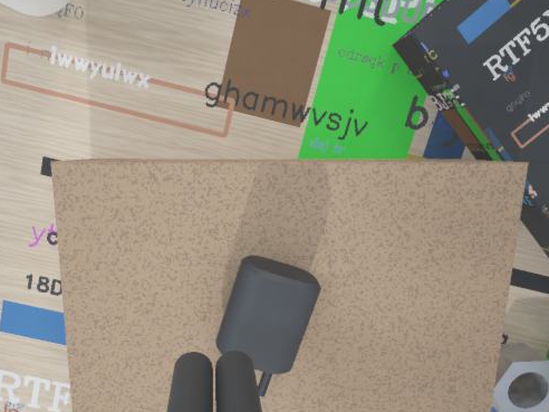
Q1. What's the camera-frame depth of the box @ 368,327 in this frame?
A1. 18.4 centimetres

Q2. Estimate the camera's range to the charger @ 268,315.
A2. 14.9 centimetres

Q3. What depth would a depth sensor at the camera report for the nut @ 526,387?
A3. 25.2 centimetres

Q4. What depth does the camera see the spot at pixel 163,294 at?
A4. 16.8 centimetres

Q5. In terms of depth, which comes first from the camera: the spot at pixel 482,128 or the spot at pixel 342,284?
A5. the spot at pixel 342,284

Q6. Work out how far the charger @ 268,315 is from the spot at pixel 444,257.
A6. 9.1 centimetres

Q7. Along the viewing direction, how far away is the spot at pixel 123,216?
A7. 16.0 centimetres

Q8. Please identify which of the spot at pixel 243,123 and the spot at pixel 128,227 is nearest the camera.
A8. the spot at pixel 128,227

